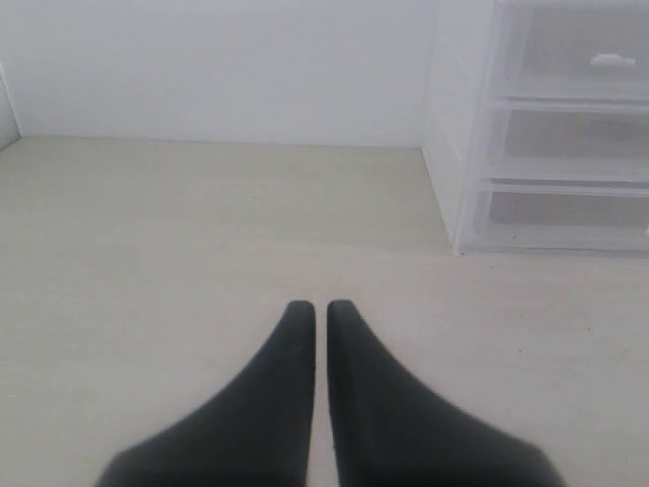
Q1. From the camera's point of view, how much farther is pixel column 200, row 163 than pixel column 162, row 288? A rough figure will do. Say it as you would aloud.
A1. Twenty-two centimetres.

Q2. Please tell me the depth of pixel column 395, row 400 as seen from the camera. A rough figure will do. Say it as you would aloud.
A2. Seven centimetres.

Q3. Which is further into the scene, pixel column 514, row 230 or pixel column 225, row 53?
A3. Pixel column 225, row 53.

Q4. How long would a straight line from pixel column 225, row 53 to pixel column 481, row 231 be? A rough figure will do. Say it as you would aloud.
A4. Thirty-nine centimetres.

